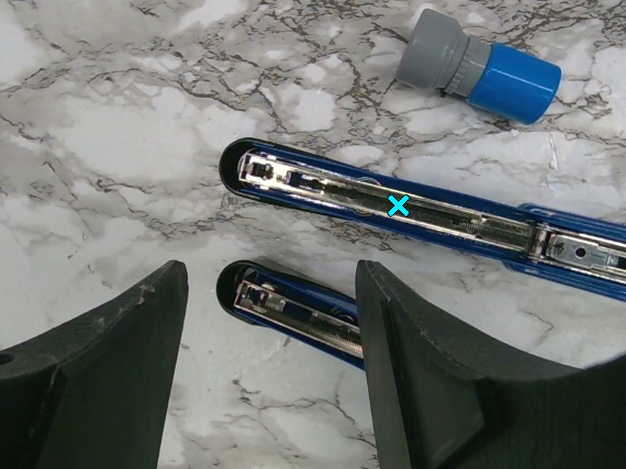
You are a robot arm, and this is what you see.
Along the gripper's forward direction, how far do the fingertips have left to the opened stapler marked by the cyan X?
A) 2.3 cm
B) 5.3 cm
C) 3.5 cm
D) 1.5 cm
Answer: B
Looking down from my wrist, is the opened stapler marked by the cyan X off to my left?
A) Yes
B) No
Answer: B
